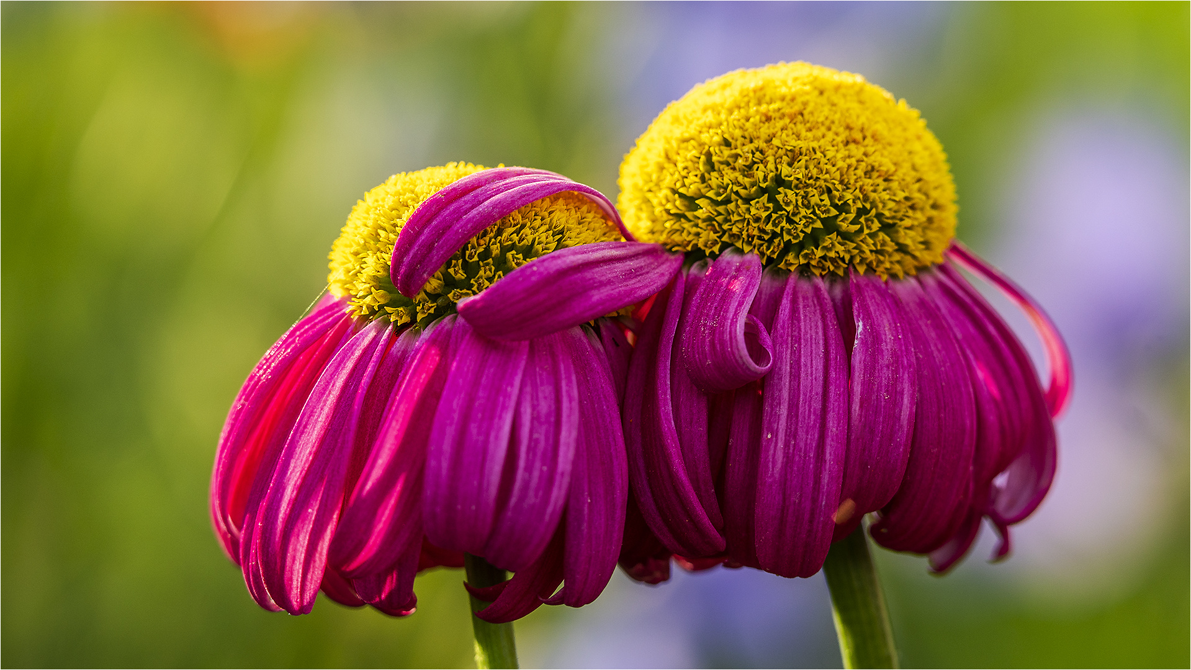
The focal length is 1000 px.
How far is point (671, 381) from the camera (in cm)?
5.8
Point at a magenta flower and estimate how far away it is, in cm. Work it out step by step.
Location: (820, 338)
Endpoints: (748, 71), (877, 541)
Apparent size = sqrt((877 - 748)^2 + (541 - 71)^2) = 487 px
Actual size ≈ 3.0 cm
Depth = focal length * actual size / apparent size = 1000 * 3.0 / 487 = 6.2 cm
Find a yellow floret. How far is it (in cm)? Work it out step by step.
Location: (794, 175)
Endpoints: (624, 159), (953, 189)
Apparent size = sqrt((953 - 624)^2 + (189 - 159)^2) = 330 px
Actual size ≈ 2.1 cm
Depth = focal length * actual size / apparent size = 1000 * 2.1 / 330 = 6.4 cm
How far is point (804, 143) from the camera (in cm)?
6.2
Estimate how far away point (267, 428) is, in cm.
6.3
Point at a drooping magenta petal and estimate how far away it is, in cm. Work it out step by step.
Location: (800, 435)
Endpoints: (794, 575), (812, 280)
Apparent size = sqrt((812 - 794)^2 + (575 - 280)^2) = 296 px
Actual size ≈ 1.7 cm
Depth = focal length * actual size / apparent size = 1000 * 1.7 / 296 = 5.7 cm
